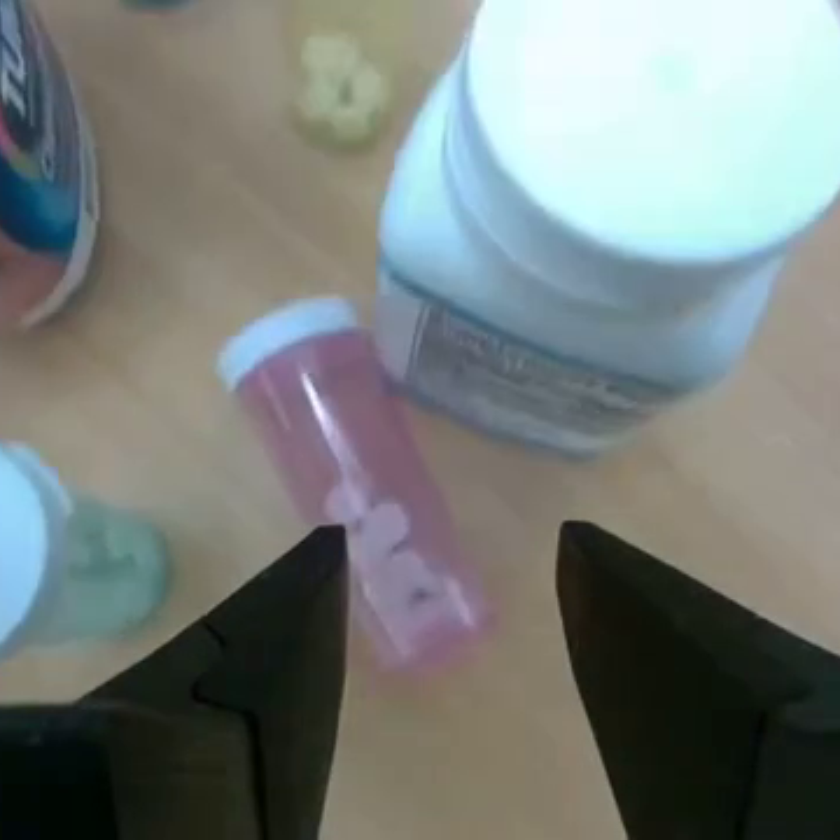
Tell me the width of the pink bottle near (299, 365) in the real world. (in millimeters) 24
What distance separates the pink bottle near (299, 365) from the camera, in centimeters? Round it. 14
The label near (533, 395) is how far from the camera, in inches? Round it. 4
